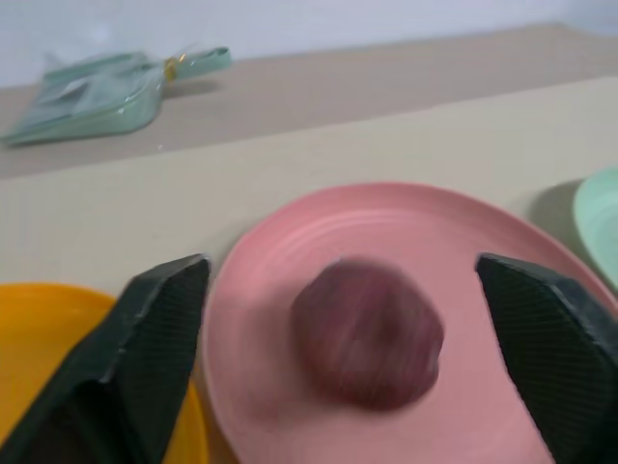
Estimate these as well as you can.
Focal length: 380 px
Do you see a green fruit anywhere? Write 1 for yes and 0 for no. 0
Find a maroon fruit. Give the pixel, then the depth in centimetres. (367, 333), 14.5 centimeters
